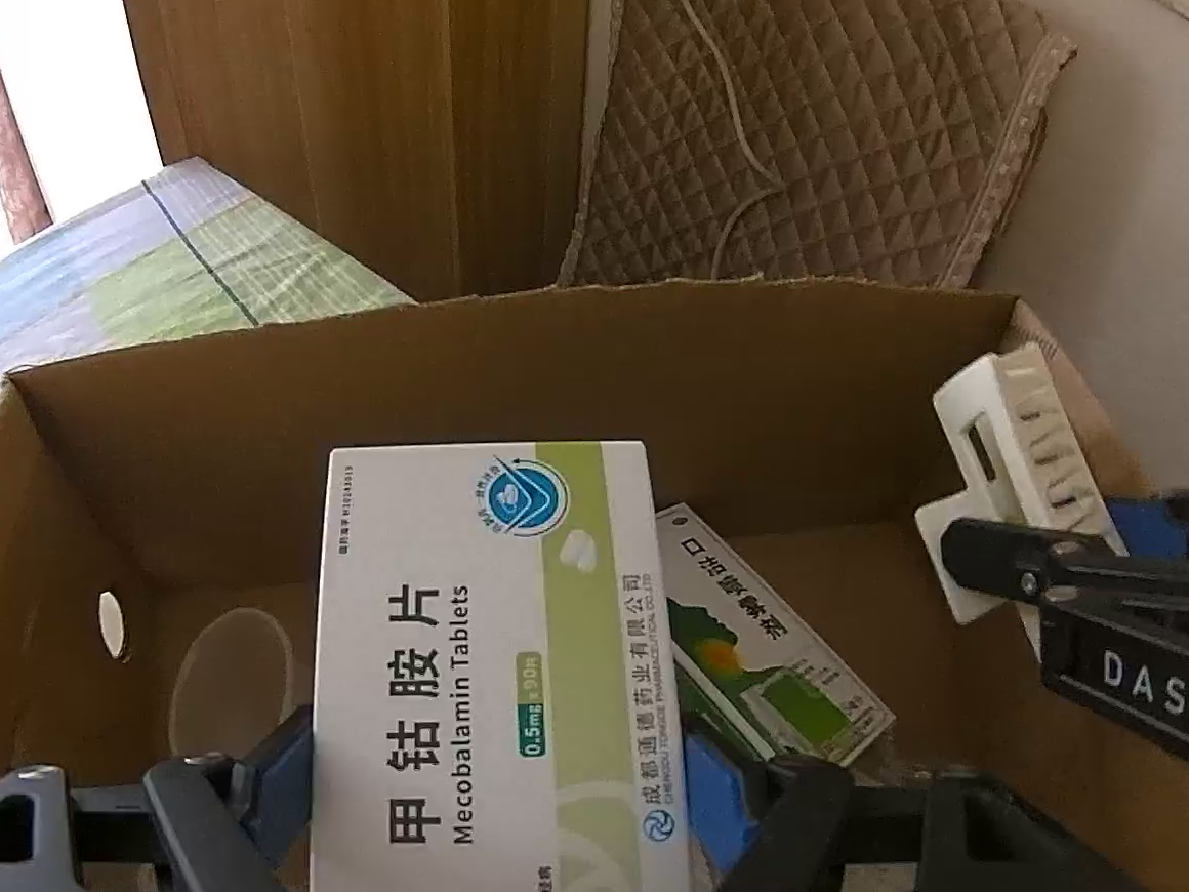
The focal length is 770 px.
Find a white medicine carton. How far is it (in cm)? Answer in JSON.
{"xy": [497, 742], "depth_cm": 13.6}
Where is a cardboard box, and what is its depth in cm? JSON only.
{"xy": [161, 479], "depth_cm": 23.4}
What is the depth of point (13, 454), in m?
0.19
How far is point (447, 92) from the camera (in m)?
0.66
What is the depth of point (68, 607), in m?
0.21
